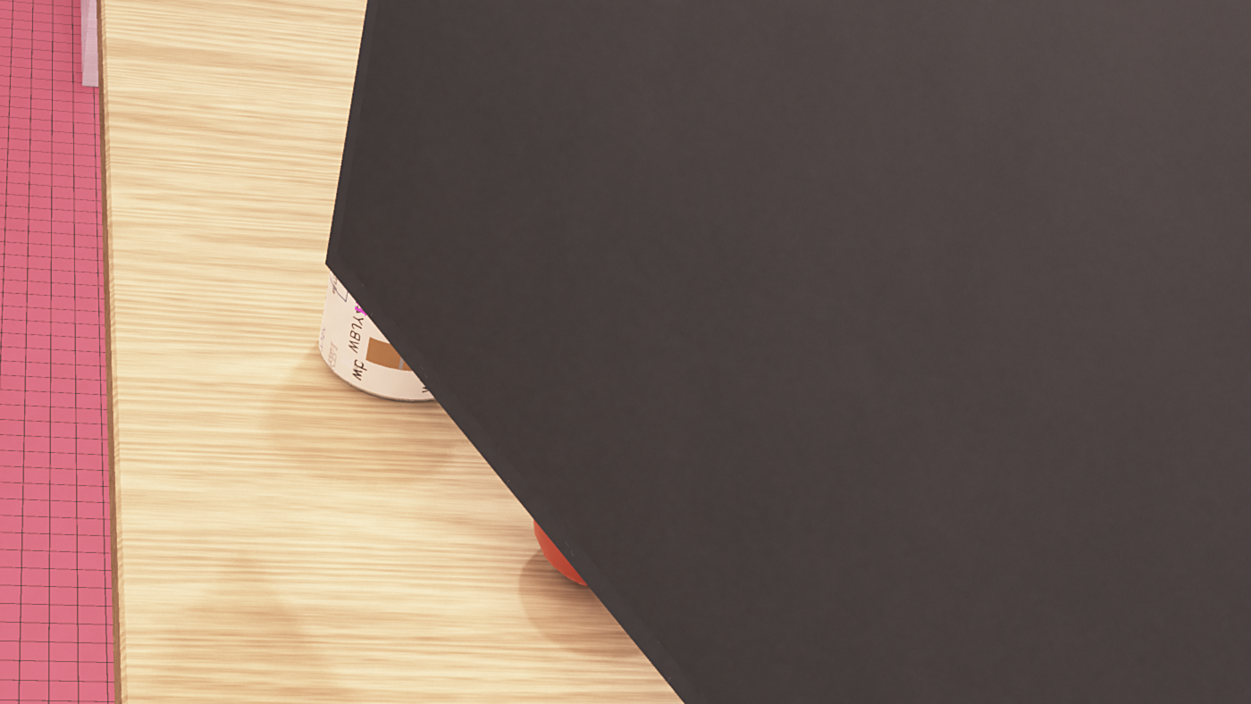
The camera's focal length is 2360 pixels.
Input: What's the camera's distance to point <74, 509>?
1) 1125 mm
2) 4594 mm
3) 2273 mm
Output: 3) 2273 mm
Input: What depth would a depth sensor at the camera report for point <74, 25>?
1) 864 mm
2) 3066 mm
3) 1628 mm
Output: 2) 3066 mm
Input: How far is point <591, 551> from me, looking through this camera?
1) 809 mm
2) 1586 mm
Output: 1) 809 mm
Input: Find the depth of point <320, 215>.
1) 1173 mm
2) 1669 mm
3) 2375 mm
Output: 1) 1173 mm
